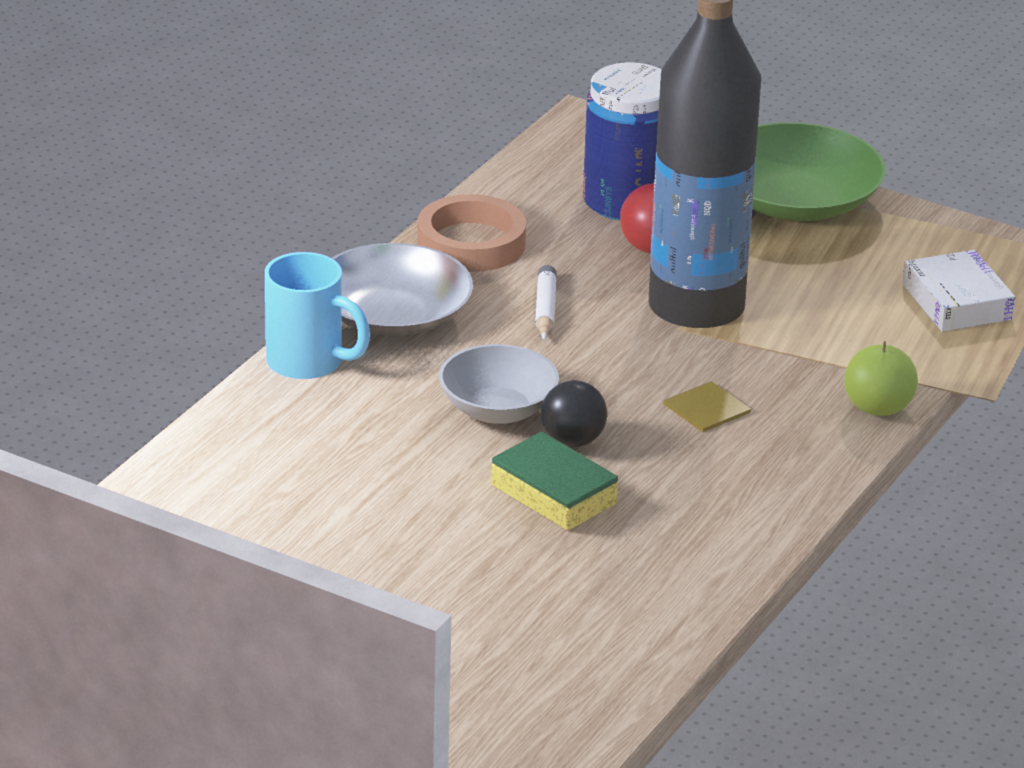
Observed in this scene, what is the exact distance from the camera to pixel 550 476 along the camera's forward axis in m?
3.01

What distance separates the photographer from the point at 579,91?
5151mm

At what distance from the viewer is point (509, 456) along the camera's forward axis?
303.1 centimetres

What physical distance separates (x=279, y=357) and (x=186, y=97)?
199.0 cm

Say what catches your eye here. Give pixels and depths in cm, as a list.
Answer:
- sponge (554, 480): 300.3 cm
- jar (620, 135): 336.1 cm

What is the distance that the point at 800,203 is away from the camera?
3.44 meters

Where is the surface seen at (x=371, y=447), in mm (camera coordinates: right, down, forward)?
(-119, 54, 3088)

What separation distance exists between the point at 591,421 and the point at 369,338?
0.22 metres

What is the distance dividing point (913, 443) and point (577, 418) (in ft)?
0.98

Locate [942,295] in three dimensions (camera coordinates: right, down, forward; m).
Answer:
(0.387, -0.080, 3.268)

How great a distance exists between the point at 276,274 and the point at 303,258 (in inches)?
1.09

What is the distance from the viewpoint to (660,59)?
5.24 metres

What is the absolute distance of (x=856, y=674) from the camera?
4.03 m

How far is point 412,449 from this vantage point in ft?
10.13

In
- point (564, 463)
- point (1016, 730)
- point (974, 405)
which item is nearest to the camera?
point (564, 463)

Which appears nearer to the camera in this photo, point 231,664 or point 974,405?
point 231,664

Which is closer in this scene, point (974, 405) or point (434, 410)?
point (434, 410)

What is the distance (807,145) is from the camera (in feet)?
11.49
